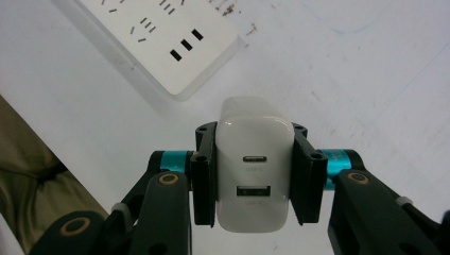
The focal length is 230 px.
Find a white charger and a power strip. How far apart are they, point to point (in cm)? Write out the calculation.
White charger: at (254, 130), depth ≈ 8.3 cm
Power strip: at (175, 34), depth ≈ 21.7 cm
Gap across the image ≈ 10.5 cm
Depth gap = 21.7 − 8.3 = 13.4 cm
Distance = √(gap across the image² + depth gap²) = √(10.5² + 13.4²) = 17.0 cm
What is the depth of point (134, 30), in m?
0.218
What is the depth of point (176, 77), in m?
0.213
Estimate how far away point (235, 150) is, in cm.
8.5
